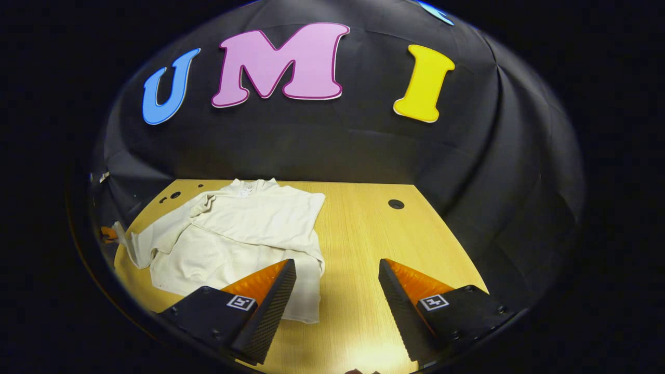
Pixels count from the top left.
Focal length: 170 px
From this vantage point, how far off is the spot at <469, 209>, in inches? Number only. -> 21.7
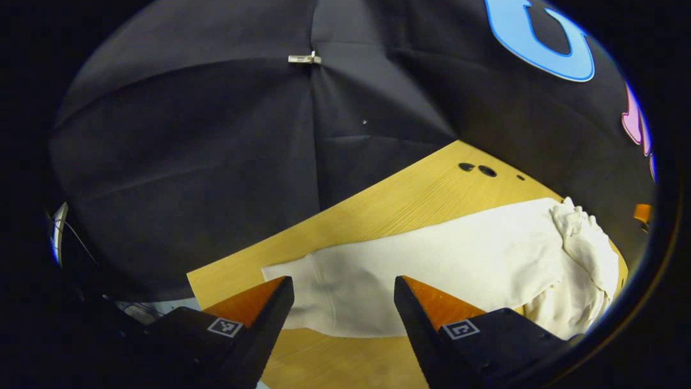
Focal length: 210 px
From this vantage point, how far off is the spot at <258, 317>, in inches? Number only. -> 3.3
